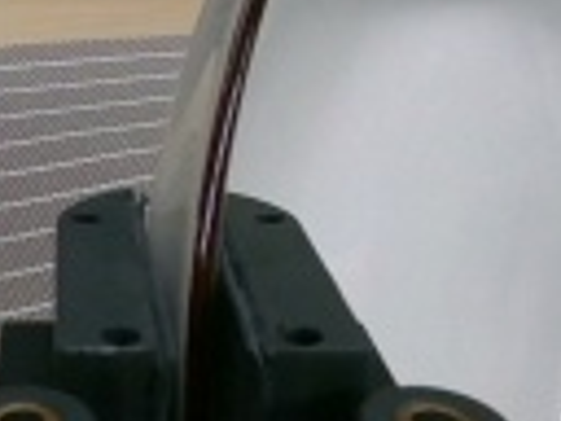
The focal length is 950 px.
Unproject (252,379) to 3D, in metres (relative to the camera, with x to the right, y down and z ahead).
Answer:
(-0.003, 0.014, 0.079)

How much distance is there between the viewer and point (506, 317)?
19.1cm

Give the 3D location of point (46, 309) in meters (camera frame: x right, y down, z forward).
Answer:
(-0.067, 0.028, 0.263)

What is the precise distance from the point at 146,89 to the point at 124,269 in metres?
0.288

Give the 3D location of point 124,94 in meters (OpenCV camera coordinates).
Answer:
(-0.061, -0.045, 0.363)

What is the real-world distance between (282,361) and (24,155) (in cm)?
24.6

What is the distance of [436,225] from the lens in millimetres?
184

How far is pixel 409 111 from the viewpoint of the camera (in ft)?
0.581

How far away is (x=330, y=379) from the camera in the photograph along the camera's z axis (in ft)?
0.256

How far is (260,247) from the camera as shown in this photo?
9.7 centimetres

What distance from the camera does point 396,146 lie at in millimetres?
177

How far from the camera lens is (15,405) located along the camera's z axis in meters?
0.069

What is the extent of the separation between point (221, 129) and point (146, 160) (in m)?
0.251

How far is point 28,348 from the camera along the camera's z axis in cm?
8.5

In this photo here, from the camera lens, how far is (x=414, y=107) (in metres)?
0.178
